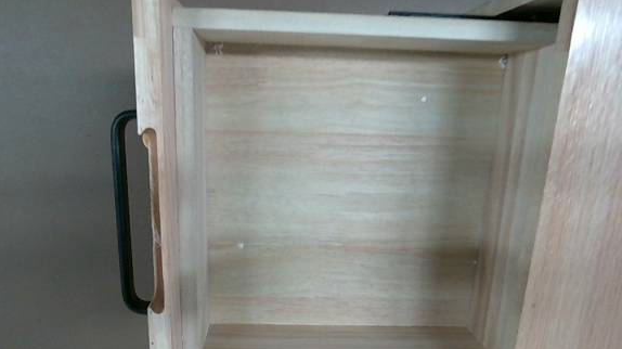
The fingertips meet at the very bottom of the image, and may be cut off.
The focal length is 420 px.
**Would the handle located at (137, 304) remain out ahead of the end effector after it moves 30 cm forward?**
no

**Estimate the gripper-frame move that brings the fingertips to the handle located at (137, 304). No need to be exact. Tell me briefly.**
It's 10 cm left, 5 cm down and 18 cm forward.

